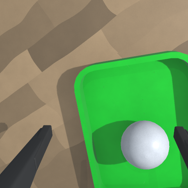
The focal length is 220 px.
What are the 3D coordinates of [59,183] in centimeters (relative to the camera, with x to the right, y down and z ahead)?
(-5.1, 13.3, 33.1)

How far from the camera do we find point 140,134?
0.787 ft

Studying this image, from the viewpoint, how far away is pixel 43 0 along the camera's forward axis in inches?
10.57

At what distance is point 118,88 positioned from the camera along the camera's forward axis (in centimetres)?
27.8

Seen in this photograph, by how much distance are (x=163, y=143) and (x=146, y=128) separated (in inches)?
0.93

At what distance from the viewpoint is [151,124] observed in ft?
0.821

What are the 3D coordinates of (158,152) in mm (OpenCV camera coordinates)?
(70, 63, 235)

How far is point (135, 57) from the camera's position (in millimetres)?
253

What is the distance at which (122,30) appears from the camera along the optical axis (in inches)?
10.36

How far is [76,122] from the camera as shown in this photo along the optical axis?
302 millimetres

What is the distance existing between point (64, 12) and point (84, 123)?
0.450 ft

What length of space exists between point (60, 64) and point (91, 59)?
42 millimetres

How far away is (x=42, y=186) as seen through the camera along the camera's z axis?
0.336 m

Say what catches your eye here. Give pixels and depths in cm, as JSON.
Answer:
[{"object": "ball", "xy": [145, 145], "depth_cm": 23.4}, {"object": "tray", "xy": [134, 101], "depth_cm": 28.0}]

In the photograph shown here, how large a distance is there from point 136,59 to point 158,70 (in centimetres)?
3.7
